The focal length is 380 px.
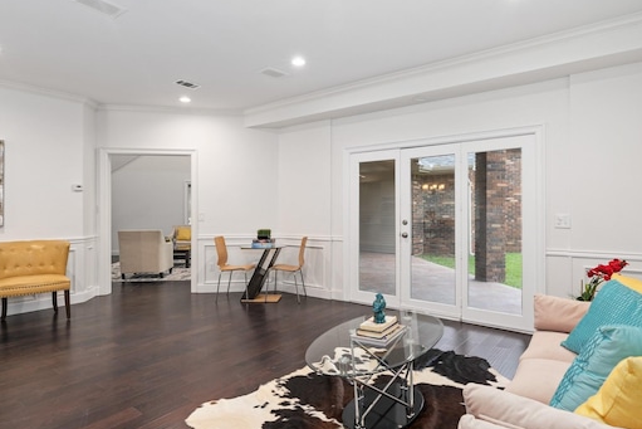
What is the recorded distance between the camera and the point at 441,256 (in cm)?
471

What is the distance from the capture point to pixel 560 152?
3.89 meters

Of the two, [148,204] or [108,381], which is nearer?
[108,381]

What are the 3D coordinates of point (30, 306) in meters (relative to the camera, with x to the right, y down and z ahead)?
(-3.77, 1.19, 4.97)

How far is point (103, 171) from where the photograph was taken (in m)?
5.81

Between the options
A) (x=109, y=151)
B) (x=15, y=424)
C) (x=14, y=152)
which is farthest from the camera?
(x=109, y=151)

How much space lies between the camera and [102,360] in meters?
3.33

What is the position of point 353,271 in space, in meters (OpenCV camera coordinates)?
(0.47, 0.81, 5.48)

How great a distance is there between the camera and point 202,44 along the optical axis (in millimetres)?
3729

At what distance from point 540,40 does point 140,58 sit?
4.02 meters

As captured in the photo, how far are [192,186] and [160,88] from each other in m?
1.64

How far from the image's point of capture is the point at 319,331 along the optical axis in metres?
4.10

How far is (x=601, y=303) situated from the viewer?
82.7 inches

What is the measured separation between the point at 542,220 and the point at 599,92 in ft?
4.37

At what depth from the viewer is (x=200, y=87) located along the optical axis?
16.4 feet

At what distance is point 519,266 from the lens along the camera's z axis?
13.6 feet

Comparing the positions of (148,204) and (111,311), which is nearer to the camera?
(111,311)

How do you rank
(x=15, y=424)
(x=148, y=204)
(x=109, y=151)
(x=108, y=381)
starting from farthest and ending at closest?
1. (x=148, y=204)
2. (x=109, y=151)
3. (x=108, y=381)
4. (x=15, y=424)

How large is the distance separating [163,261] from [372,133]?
481 centimetres

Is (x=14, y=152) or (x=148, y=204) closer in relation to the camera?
(x=14, y=152)

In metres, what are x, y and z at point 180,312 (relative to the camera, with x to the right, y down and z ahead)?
(-1.81, 1.26, 4.90)

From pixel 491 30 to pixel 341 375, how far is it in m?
3.22

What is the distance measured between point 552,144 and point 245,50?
10.8 ft
